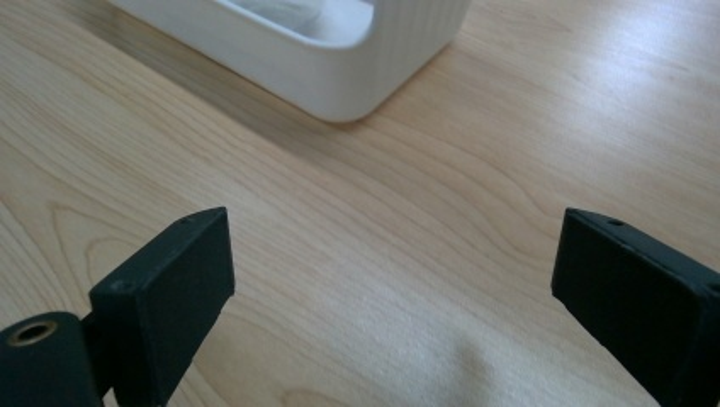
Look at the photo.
(1) Of the two, the spot at column 189, row 280 and the spot at column 478, row 336, which is closest to the camera?
Options: the spot at column 189, row 280 | the spot at column 478, row 336
Solution: the spot at column 189, row 280
(2) Estimate depth: the spot at column 267, row 387.
Options: 7 centimetres | 21 centimetres | 39 centimetres | 12 centimetres
Solution: 12 centimetres
(3) Let me know the depth of the spot at column 605, row 112.
Options: 10 centimetres | 42 centimetres | 5 centimetres | 20 centimetres
Solution: 20 centimetres
(4) What is the depth value of the spot at column 527, row 148?
Options: 12 centimetres | 42 centimetres | 28 centimetres | 18 centimetres
Solution: 18 centimetres
(5) distance from camera to the spot at column 661, row 280?
Options: 7 centimetres | 3 centimetres | 2 centimetres
Solution: 7 centimetres
(6) How far apart are the spot at column 527, row 148 and the spot at column 279, row 56 in real space, point to point?
Options: 13 centimetres | 23 centimetres
Solution: 13 centimetres
(7) How far is the spot at column 189, row 280 away from the spot at column 478, row 336?
Options: 10 centimetres | 6 centimetres
Solution: 10 centimetres
(8) What distance separates the spot at column 279, row 56 from the camera?
Options: 16 centimetres | 6 centimetres | 9 centimetres | 27 centimetres
Solution: 16 centimetres
